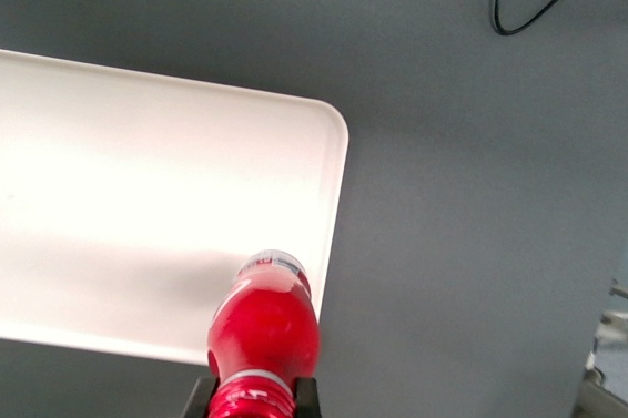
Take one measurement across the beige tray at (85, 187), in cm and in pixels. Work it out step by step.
Physical size ≈ 26.4 cm
Opposite edges: (99, 350), (143, 73)
Size in the image = √((143 − 99)² + (350 − 73)²) = 280 px
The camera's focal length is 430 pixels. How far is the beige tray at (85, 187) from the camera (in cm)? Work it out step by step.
Depth = focal length × physical size / size in the image = 430 × 26.4 / 280 = 40.5 cm
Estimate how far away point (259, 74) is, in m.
0.388
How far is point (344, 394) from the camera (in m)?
0.438
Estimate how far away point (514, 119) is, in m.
0.408
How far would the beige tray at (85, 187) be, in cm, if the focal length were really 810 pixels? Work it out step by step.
Depth = focal length × physical size / size in the image = 810 × 26.4 / 280 = 76.4 cm
